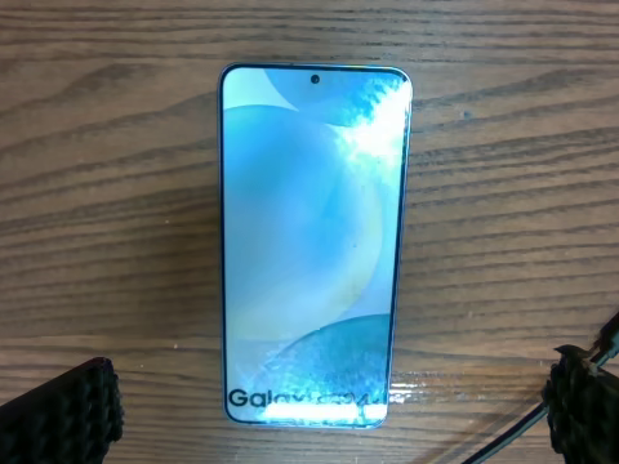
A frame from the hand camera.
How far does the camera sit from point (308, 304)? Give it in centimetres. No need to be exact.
Point (308, 304) sits about 18 cm away.

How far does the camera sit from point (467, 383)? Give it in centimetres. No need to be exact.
Point (467, 383) sits about 20 cm away.

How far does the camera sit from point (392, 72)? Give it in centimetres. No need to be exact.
Point (392, 72) sits about 16 cm away.

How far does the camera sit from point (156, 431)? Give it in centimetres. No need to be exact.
Point (156, 431) sits about 20 cm away.

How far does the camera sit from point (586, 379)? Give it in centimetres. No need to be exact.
Point (586, 379) sits about 8 cm away.

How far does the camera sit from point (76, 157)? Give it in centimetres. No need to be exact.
Point (76, 157) sits about 18 cm away.

